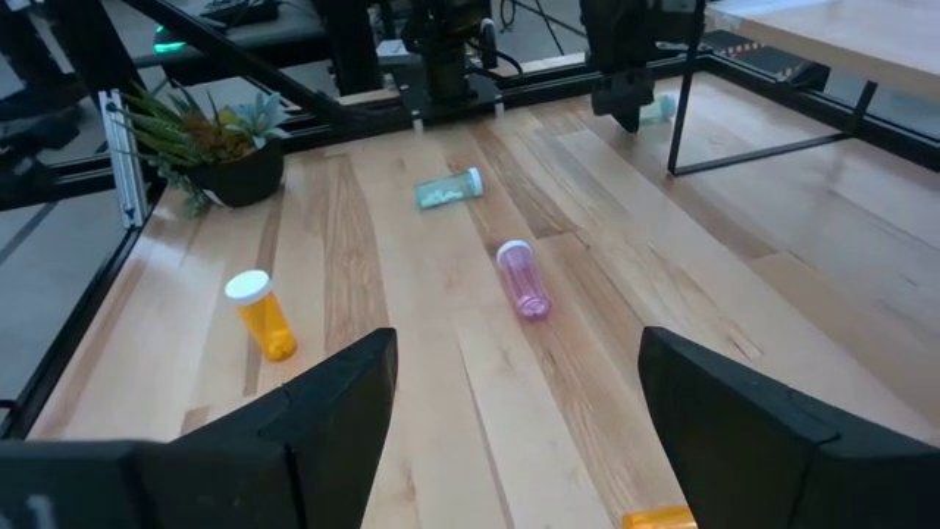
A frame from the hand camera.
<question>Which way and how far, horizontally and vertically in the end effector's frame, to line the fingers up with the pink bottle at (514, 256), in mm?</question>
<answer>18 right, then 62 down</answer>
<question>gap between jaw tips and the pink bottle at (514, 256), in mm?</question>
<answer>250</answer>
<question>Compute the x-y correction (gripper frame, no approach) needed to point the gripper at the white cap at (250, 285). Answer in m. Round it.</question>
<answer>0.15 left, then 0.06 down</answer>
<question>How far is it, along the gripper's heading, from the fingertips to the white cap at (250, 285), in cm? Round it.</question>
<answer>17</answer>
